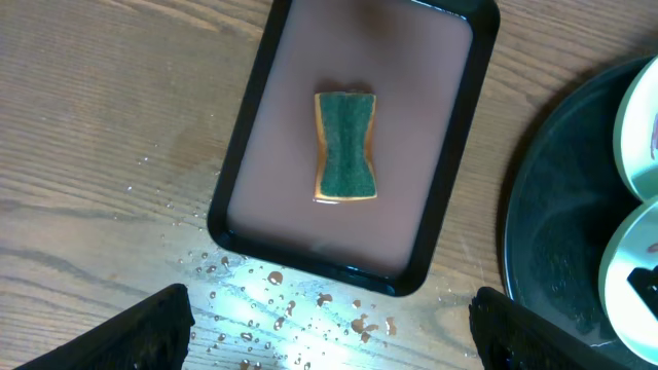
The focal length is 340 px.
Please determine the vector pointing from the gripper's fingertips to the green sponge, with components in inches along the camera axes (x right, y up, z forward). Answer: [0.5, 1.4, 7.5]
